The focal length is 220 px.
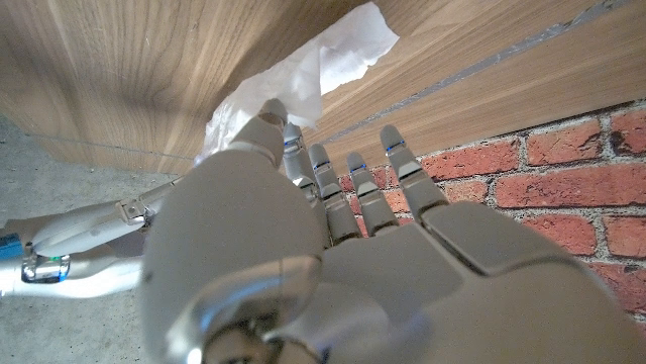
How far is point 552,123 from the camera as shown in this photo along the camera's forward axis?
0.393 m

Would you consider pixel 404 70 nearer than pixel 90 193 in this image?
Yes

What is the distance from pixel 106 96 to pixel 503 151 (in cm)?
66.1

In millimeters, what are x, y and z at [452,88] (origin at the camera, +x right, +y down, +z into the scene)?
(176, -119, 293)

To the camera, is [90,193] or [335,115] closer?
[335,115]

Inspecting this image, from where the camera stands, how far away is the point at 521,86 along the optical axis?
11.49 inches

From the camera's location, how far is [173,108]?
0.329 metres

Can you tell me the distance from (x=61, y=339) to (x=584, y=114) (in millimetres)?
1162

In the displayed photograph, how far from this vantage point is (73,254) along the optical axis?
18.1 centimetres

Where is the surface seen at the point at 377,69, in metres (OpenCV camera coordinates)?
(0.067, -0.124, 0.255)

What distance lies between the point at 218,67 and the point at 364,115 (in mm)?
218

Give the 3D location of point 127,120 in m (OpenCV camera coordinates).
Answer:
(-0.308, -0.100, 0.364)

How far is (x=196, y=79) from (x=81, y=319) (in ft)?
2.279

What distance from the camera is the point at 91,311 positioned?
585 mm

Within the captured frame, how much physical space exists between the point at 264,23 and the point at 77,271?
0.248 meters

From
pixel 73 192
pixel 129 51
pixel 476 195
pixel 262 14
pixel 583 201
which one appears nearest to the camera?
pixel 262 14

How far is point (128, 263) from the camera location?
211mm

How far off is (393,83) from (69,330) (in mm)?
880

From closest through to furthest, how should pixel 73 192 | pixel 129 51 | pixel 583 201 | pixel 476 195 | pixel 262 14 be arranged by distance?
pixel 262 14 < pixel 129 51 < pixel 583 201 < pixel 476 195 < pixel 73 192

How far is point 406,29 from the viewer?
20.5 centimetres

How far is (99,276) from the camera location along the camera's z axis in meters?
0.198

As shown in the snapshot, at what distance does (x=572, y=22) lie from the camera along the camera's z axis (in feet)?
0.657

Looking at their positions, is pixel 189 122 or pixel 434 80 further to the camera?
pixel 189 122
